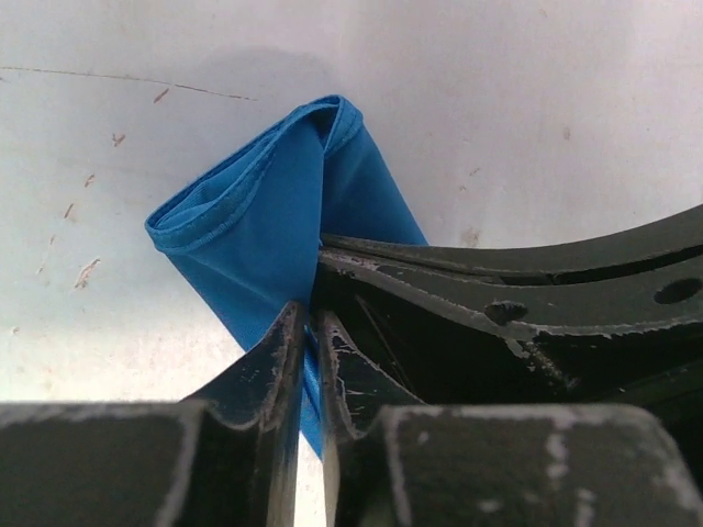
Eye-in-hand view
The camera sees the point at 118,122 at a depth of 14.0 centimetres.
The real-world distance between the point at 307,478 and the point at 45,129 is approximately 16.2 centimetres.
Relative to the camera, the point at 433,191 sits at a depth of 19.8 centimetres.
